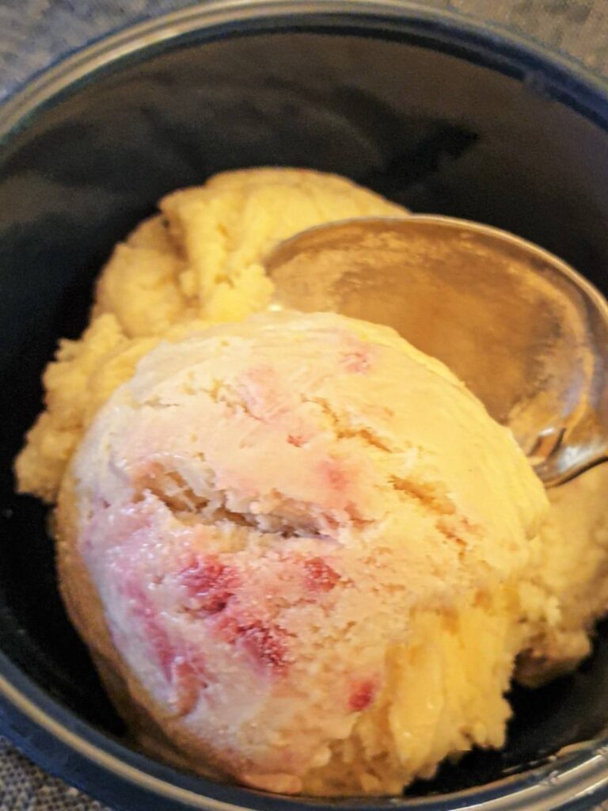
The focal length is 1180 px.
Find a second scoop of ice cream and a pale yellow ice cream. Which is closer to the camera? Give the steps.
Second scoop of ice cream: at (301, 553), depth ≈ 13.6 cm
Pale yellow ice cream: at (179, 289), depth ≈ 17.7 cm
Depths: 13.6 < 17.7
Closer: second scoop of ice cream
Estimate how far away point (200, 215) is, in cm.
17.9
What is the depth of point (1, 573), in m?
0.153
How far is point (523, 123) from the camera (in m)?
0.176
